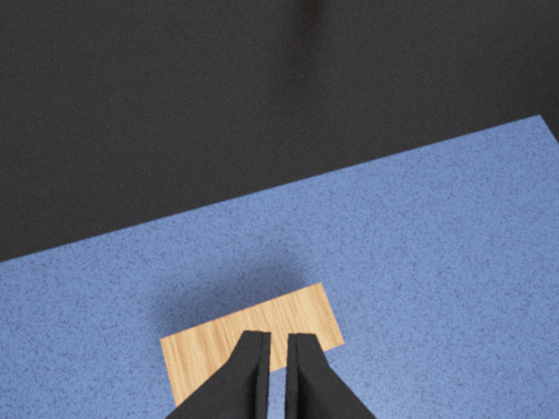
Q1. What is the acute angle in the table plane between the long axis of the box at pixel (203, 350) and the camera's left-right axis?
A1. 20°

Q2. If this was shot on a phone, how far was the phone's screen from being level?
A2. 20°

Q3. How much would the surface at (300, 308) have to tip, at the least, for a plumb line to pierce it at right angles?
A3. 0°

